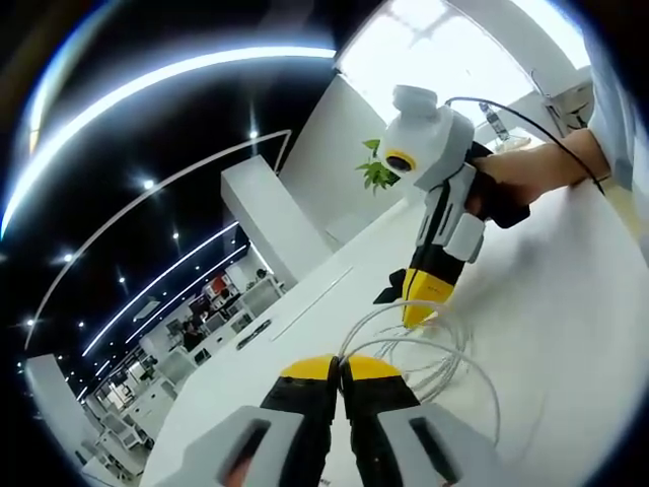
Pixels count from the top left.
The distance between the lens and pixel (336, 123) is 2.51 m.
Pixel (317, 77) has a depth from the camera of 2.13 m.
The straight-line distance between pixel (431, 196) and pixel (336, 123) is 2.92 m.
